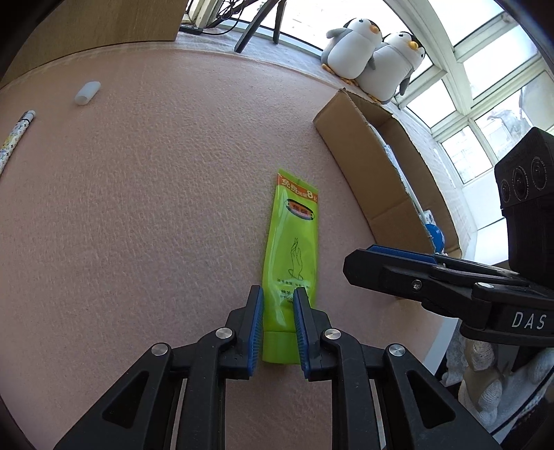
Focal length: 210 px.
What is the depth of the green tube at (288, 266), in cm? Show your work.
Physical span: about 3.9 cm
Endpoints: (263, 265), (317, 269)
Span in pixels = sqrt((317 - 263)^2 + (269 - 265)^2) = 54 px
Depth = focal length * physical span / span in pixels = 210 * 3.9 / 54 = 15.2 cm
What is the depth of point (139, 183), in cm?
12.5
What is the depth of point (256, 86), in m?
0.235
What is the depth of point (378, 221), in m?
0.215
